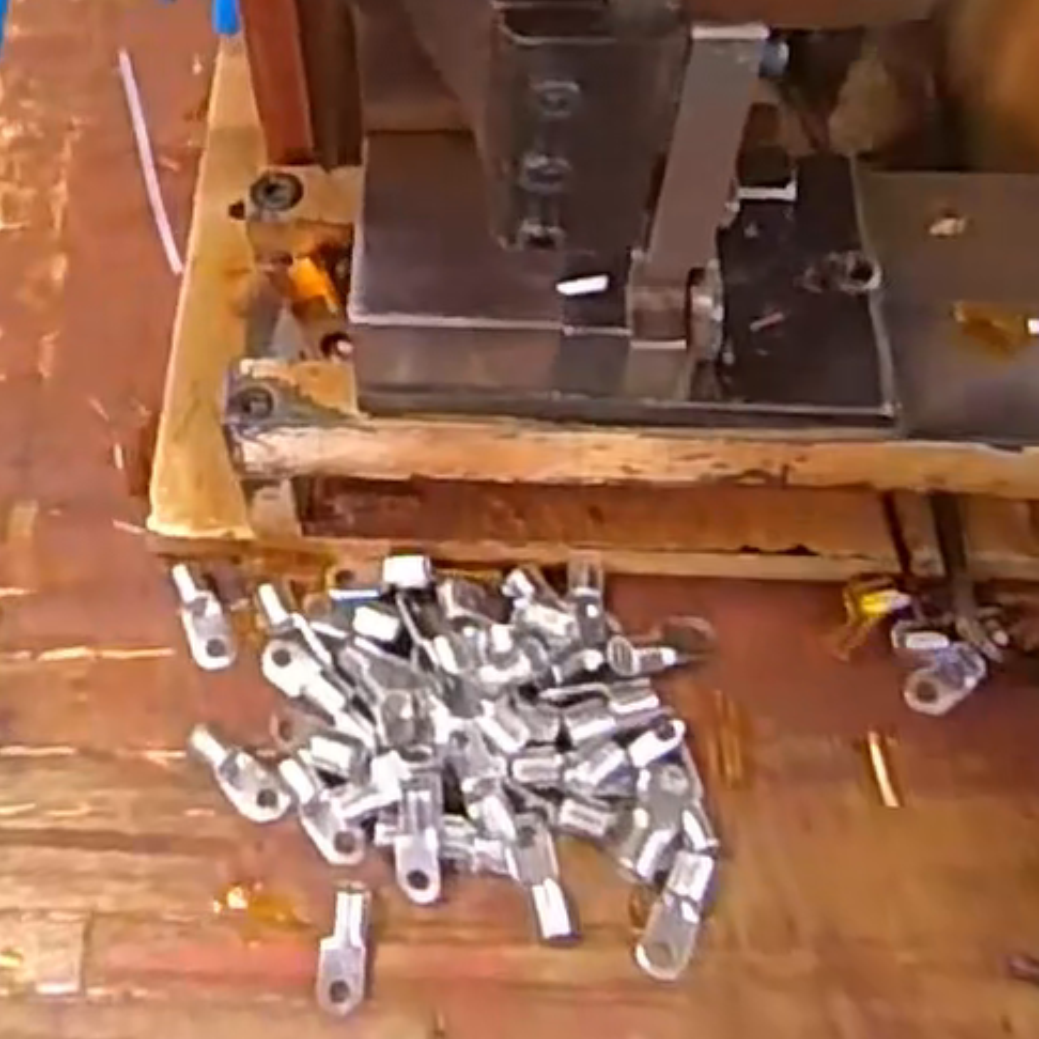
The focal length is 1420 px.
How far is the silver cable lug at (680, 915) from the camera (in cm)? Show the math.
Endpoints: (701, 852), (653, 978)
Real span: about 3.5 cm
Apparent span = sqrt((701 - 653)^2 + (978 - 852)^2) = 135 px
Depth = focal length * real span / apparent span = 1420 * 3.5 / 135 = 36.8 cm
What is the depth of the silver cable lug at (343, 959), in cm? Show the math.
Endpoints: (349, 886), (339, 1015)
Real span: about 3.4 cm
Apparent span = sqrt((349 - 339)^2 + (1015 - 886)^2) = 129 px
Depth = focal length * real span / apparent span = 1420 * 3.4 / 129 = 37.4 cm
